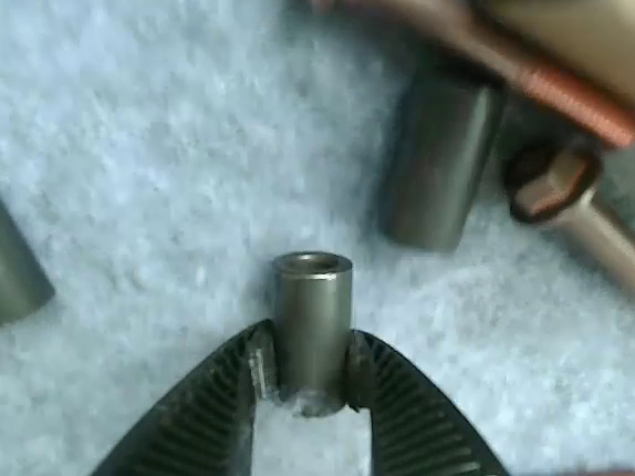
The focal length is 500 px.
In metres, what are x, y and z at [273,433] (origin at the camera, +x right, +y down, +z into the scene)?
(-0.012, 0.054, 0.137)

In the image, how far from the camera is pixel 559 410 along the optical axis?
0.13m

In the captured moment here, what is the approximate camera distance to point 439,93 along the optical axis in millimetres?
93

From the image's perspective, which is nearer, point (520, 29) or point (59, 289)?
point (520, 29)

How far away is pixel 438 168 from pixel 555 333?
55 mm

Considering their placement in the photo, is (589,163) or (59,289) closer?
(589,163)

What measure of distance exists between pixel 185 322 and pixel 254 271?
0.076 ft

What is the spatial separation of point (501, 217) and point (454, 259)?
14 millimetres

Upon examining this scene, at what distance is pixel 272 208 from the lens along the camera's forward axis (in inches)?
4.39

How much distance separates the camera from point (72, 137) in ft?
0.36

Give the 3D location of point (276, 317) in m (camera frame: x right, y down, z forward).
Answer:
(-0.009, 0.017, 0.108)

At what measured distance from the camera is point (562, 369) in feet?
0.40

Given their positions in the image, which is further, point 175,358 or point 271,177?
point 175,358

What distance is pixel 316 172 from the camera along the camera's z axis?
0.11 metres

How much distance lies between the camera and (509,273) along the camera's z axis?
0.11 metres

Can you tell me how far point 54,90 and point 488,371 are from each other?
0.385 feet

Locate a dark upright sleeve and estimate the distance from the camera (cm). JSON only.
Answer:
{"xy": [311, 318], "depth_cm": 10.2}

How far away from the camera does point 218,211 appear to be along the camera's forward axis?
0.370 ft
